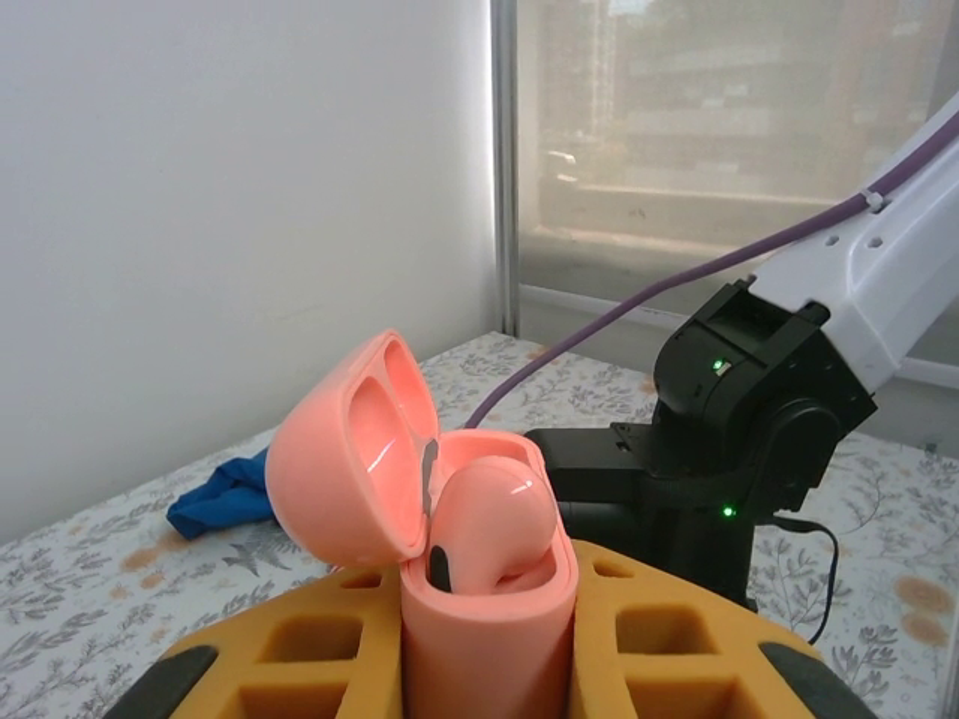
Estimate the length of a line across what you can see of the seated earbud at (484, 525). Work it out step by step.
Real size ≈ 1.5 cm
Opposite edges: (432, 525), (556, 525)
Size in the image = 556 - 432 = 124 px
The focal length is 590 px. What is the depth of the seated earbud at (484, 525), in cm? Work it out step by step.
Distance from the camera = focal length · real size / size in the image = 590 · 1.5 / 124 = 7.1 cm
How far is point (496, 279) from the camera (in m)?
1.08
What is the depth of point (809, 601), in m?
0.47
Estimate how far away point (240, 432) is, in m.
0.78
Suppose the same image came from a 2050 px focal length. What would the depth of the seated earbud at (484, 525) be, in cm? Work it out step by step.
Distance from the camera = focal length · real size / size in the image = 2050 · 1.5 / 124 = 24.8 cm
